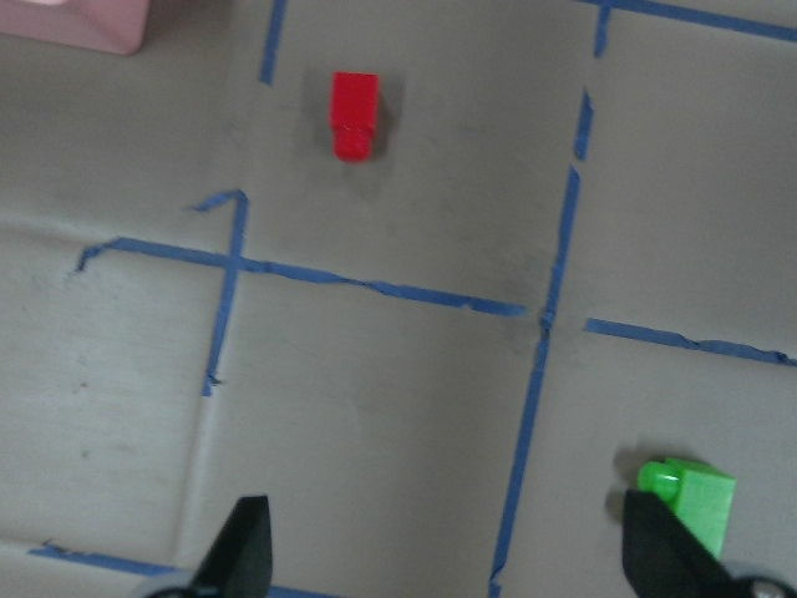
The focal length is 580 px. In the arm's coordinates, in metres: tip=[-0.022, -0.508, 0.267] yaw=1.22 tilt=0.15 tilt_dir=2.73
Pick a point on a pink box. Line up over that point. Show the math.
Pink box: pixel (108, 25)
Spot straight below the gripper: (416, 388)
Offset right in the image ≈ -0.195 m
Offset up in the image ≈ 0.248 m
Image right, in the arm's axes = (cos(yaw), sin(yaw)) = (cos(1.22), sin(1.22)) = (0.344, 0.939)
Image up, in the arm's axes = (-sin(yaw), cos(yaw)) = (-0.939, 0.344)
Move = offset right · image right + offset up · image up = -0.195 · (0.344, 0.939) + 0.248 · (-0.939, 0.344) = (-0.300, -0.098) m
Goal = tip + move = (-0.022, -0.508) + (-0.300, -0.098) = (-0.322, -0.606) m
Distance to move = √((-0.300)² + (-0.098)²) = 0.316 m
Lined up before the move (within 0.02 m)? 0.316 ≥ 0.02, so no
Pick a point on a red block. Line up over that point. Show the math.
Red block: pixel (355, 90)
Spot straight below the gripper: (416, 388)
Offset right in the image ≈ -0.037 m
Offset up in the image ≈ 0.210 m
Image right, in the arm's axes = (cos(yaw), sin(yaw)) = (cos(1.22), sin(1.22)) = (0.344, 0.939)
Image up, in the arm's axes = (-sin(yaw), cos(yaw)) = (-0.939, 0.344)
Move = offset right · image right + offset up · image up = -0.037 · (0.344, 0.939) + 0.210 · (-0.939, 0.344) = (-0.210, 0.037) m
Goal = tip + move = (-0.022, -0.508) + (-0.210, 0.037) = (-0.232, -0.471) m
Distance to move = √((-0.210)² + 0.037²) = 0.213 m
Lined up before the move (within 0.02 m)? 0.213 ≥ 0.02, so no
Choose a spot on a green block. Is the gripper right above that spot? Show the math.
Green block: pixel (699, 492)
Spot straight below the gripper: (416, 388)
Offset right in the image ≈ 0.197 m
Offset up in the image ≈ -0.075 m
Image right, in the arm's axes = (cos(yaw), sin(yaw)) = (cos(1.22), sin(1.22)) = (0.344, 0.939)
Image up, in the arm's axes = (-sin(yaw), cos(yaw)) = (-0.939, 0.344)
Move = offset right · image right + offset up · image up = 0.197 · (0.344, 0.939) + (-0.075) · (-0.939, 0.344) = (0.138, 0.159) m
Goal = tip + move = (-0.022, -0.508) + (0.138, 0.159) = (0.116, -0.349) m
Distance to move = √(0.138² + 0.159²) = 0.211 m
Lined up (within 0.02 m)? 0.211 ≥ 0.02, so no
